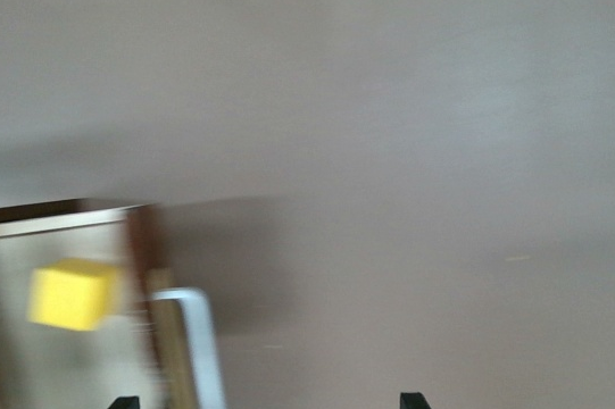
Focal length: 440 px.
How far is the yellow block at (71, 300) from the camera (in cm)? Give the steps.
True size ~ 6.4 cm
Edges: (68, 328), (77, 259)
Size in pixels = sqrt((77 - 68)**2 + (328 - 259)**2) = 70 px
Distance = focal length * true size / size in pixels = 440 * 6.4 / 70 = 40.2 cm
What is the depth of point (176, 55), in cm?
50.3
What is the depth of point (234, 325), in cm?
55.7
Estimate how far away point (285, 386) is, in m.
0.569
